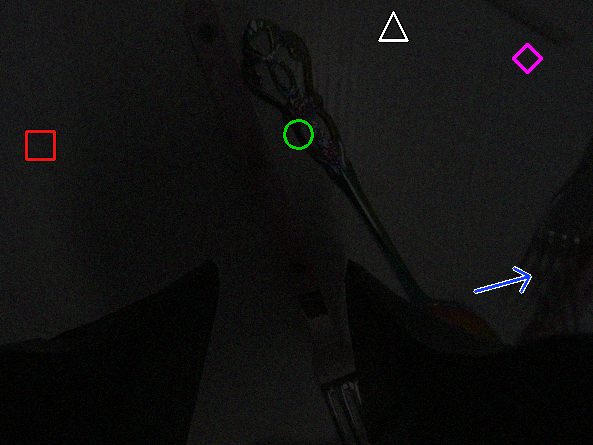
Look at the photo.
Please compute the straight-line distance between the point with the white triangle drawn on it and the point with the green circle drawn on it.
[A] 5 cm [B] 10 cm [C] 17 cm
[A] 5 cm
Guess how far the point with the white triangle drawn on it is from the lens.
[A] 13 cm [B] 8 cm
[A] 13 cm
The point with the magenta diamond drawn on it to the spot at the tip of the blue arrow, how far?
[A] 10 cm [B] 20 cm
[A] 10 cm
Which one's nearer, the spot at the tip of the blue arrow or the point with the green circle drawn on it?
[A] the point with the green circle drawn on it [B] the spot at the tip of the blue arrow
[A] the point with the green circle drawn on it
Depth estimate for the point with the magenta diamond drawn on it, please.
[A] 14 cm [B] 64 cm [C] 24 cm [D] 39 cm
[A] 14 cm
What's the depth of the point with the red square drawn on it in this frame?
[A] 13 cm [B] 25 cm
[A] 13 cm
